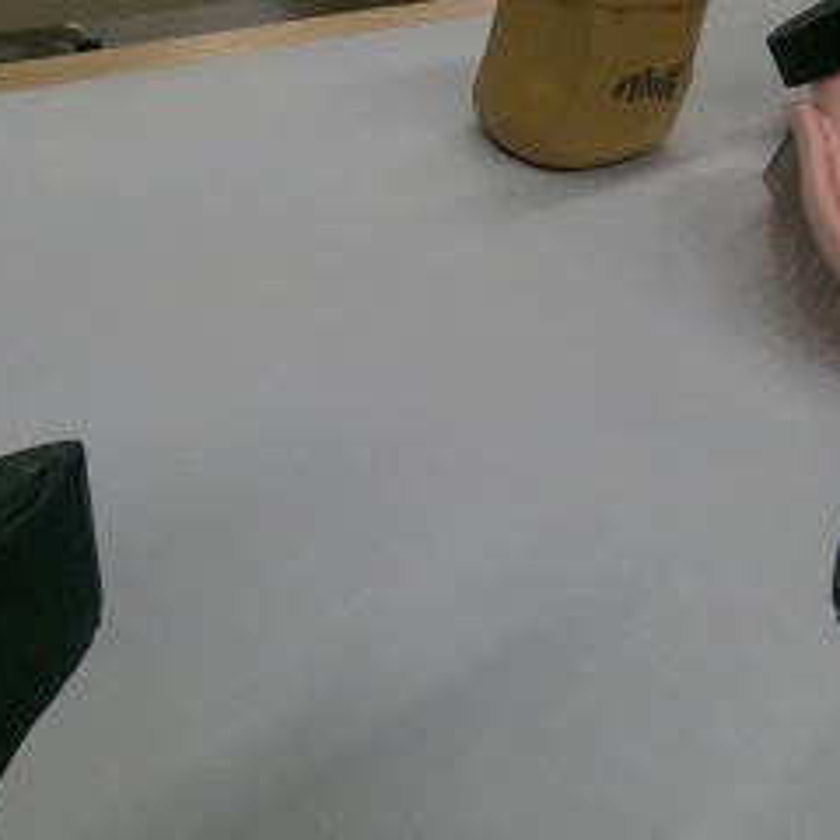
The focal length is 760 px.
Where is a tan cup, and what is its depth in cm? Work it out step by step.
Pixel: (589, 61)
Edge pixels: (477, 84), (687, 84)
Apparent span = 687 - 477 = 210 px
Real span ≈ 8.0 cm
Distance = focal length × real span / apparent span = 760 × 8.0 / 210 = 29.0 cm
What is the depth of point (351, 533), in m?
0.167
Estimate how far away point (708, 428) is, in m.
0.197
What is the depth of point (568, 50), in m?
0.268
